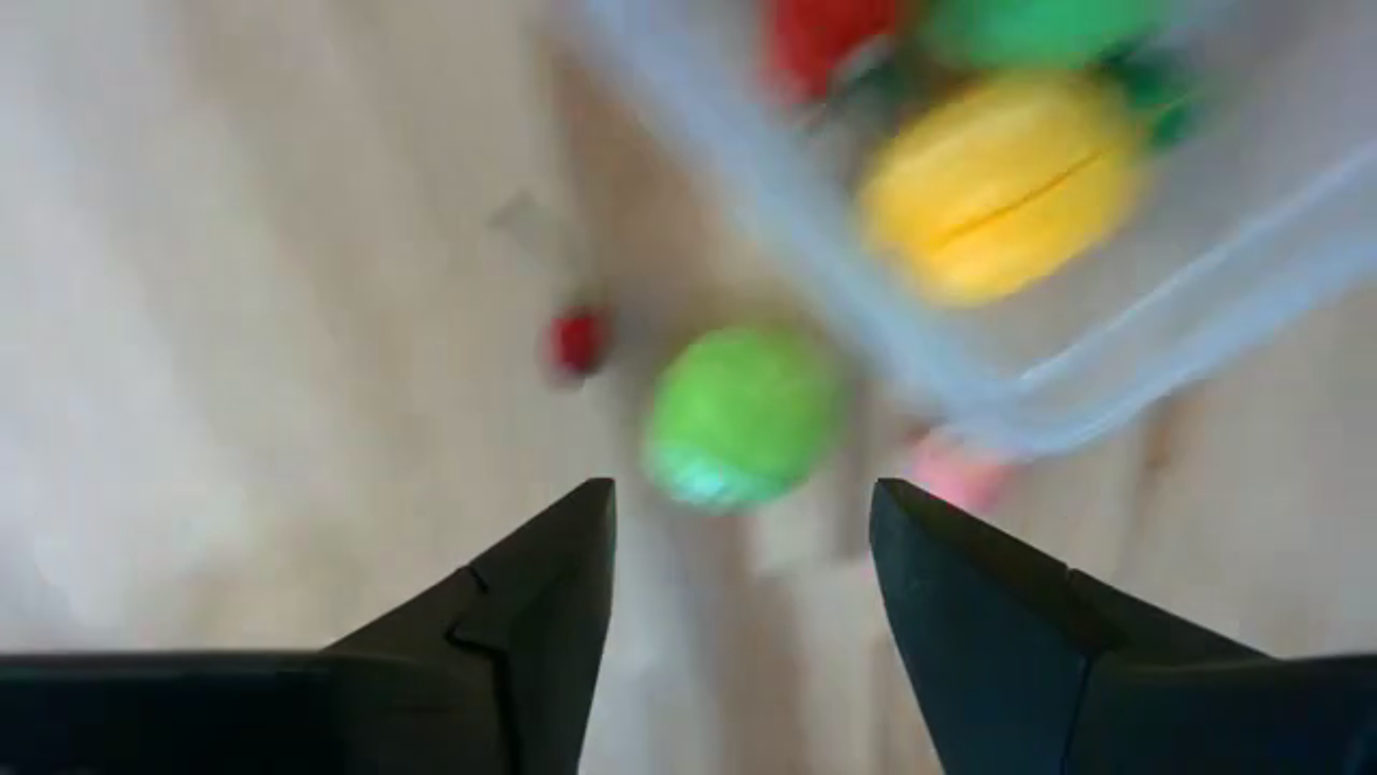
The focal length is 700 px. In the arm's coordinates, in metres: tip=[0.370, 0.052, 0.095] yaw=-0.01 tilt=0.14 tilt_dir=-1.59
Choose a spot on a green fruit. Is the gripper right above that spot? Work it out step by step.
Green fruit: pixel (741, 414)
Spot straight below the gripper: (730, 285)
Gap right in the image ≈ 0.001 m
Gap up in the image ≈ -0.023 m
Image right, in the arm's axes = (cos(yaw), sin(yaw)) = (cos(-0.01), sin(-0.01)) = (1.000, -0.010)
Image up, in the arm's axes = (-sin(yaw), cos(yaw)) = (0.010, 1.000)
Move = gap right × image right + gap up × image up = 0.001 × (1.000, -0.010) + (-0.023) × (0.010, 1.000) = (0.001, -0.023) m
Goal = tip + move = (0.370, 0.052) + (0.001, -0.023) = (0.371, 0.029) m
Length of the move = √(0.001² + (-0.023)²) = 0.023 m
Lined up (within 0.02 m)? 0.023 ≥ 0.02, so no
